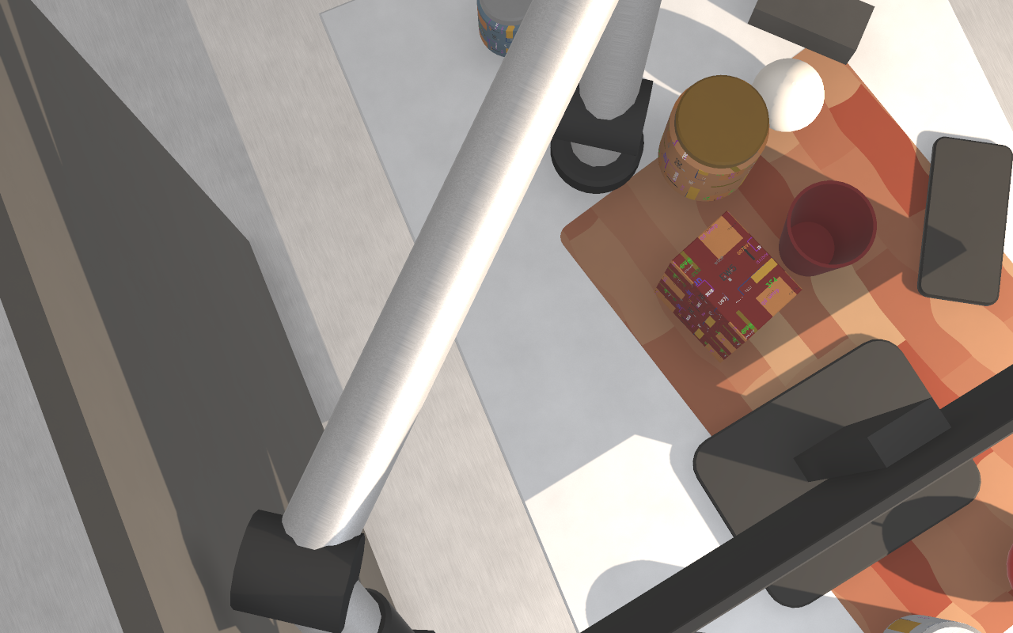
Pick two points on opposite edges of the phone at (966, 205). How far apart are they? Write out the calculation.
Physical size ≈ 15.3 cm
Edge pixels: (956, 301), (974, 140)
Apparent size = √((974 − 956)² + (301 − 140)²) = 162 px
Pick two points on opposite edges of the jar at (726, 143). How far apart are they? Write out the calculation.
Physical size ≈ 8.3 cm
Edge pixels: (670, 116), (757, 159)
Apparent size = √((757 − 670)² + (159 − 116)²) = 97 px
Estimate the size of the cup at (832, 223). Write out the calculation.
Physical size ≈ 8.4 cm
Edge pixels: (779, 240), (874, 211)
Apparent size = √((874 − 779)² + (240 − 211)²) = 99 px
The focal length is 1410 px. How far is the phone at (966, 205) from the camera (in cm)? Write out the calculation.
Depth = focal length × physical size ÷ apparent size = 1410 × 15.3 ÷ 162 = 133.2 cm
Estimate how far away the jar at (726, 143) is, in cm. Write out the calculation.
Depth = focal length × physical size ÷ apparent size = 1410 × 8.3 ÷ 97 = 120.6 cm
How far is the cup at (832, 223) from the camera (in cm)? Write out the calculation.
Depth = focal length × physical size ÷ apparent size = 1410 × 8.4 ÷ 99 = 119.6 cm
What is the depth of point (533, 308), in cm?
130.2
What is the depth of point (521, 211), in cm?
131.6
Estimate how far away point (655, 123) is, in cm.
132.8
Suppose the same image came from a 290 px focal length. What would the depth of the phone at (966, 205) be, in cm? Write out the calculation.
Depth = focal length × physical size ÷ apparent size = 290 × 15.3 ÷ 162 = 27.4 cm
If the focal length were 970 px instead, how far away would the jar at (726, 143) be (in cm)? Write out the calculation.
Depth = focal length × physical size ÷ apparent size = 970 × 8.3 ÷ 97 = 83.0 cm
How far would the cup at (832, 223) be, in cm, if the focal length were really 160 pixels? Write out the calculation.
Depth = focal length × physical size ÷ apparent size = 160 × 8.4 ÷ 99 = 13.6 cm
